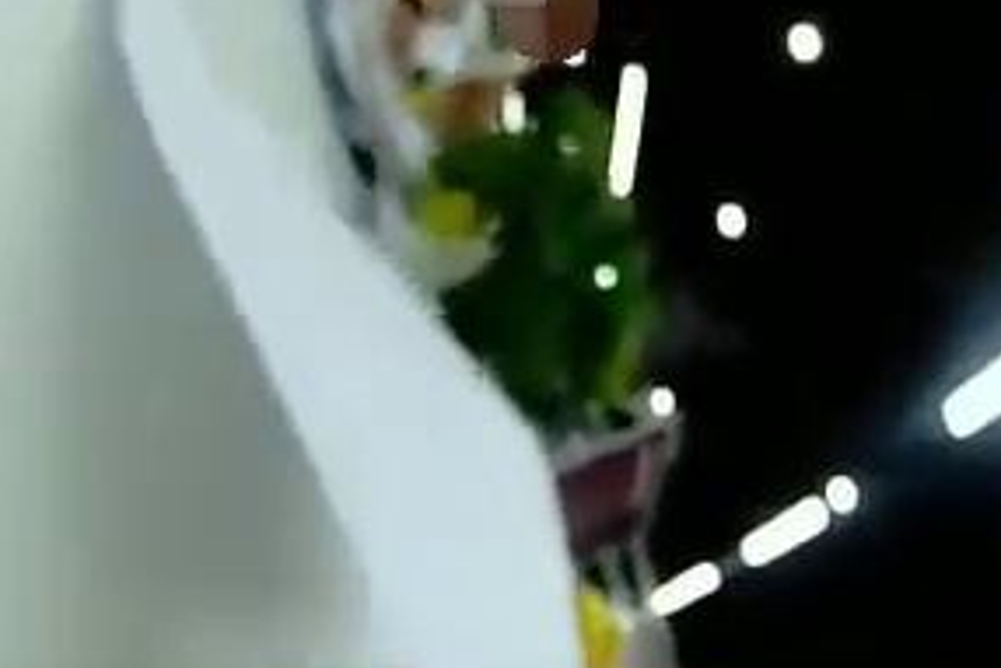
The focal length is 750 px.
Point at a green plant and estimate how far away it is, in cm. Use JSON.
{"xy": [558, 313], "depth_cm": 64.3}
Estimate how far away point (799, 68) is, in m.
3.428
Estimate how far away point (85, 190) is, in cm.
12.2
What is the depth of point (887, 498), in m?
3.587
